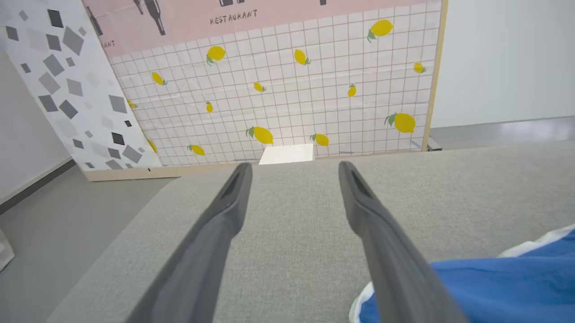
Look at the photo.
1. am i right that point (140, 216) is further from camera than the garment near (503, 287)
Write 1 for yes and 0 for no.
1
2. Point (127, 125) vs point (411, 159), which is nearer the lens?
point (411, 159)
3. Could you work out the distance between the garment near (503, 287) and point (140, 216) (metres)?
0.512
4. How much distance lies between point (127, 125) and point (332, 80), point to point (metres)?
0.964
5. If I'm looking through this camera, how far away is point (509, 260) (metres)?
0.168
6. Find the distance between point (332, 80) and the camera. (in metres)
0.817
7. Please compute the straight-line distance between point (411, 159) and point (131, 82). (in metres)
1.069
